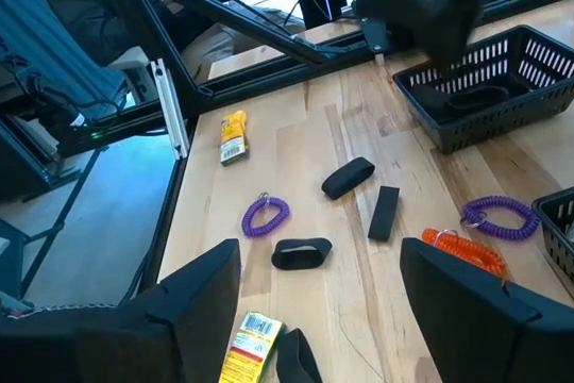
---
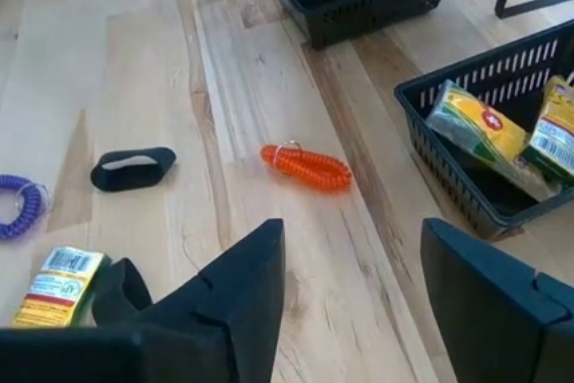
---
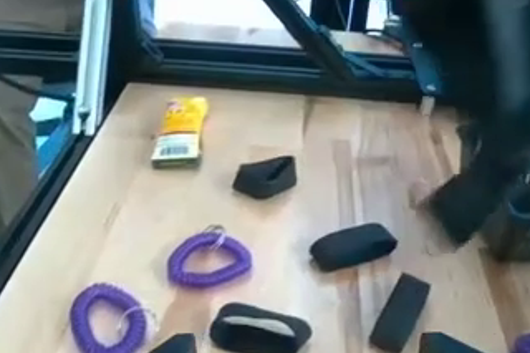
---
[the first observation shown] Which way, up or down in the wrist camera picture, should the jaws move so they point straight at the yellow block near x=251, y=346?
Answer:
Down.
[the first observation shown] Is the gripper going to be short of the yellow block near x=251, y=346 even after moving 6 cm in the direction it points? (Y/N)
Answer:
Y.
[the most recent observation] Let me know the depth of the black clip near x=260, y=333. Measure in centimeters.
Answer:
30.7 cm.
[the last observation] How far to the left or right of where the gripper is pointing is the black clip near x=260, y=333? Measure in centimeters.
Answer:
Left 1.4 cm.
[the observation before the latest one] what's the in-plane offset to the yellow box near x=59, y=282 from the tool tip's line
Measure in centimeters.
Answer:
Left 16.4 cm; down 10.2 cm.
